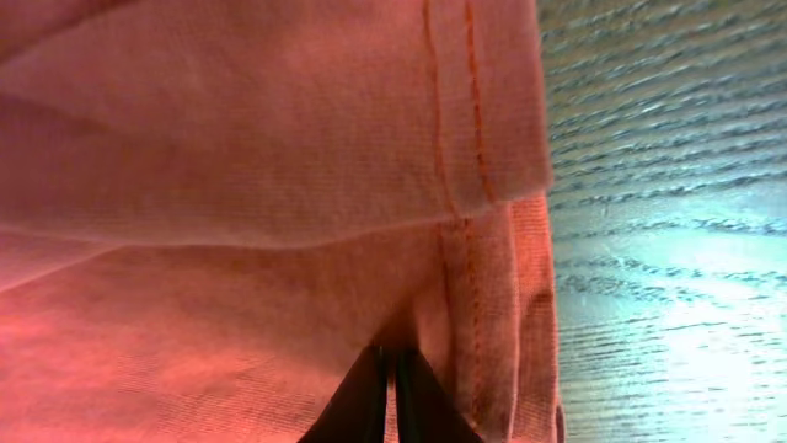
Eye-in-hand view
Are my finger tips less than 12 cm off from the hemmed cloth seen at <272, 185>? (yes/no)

yes

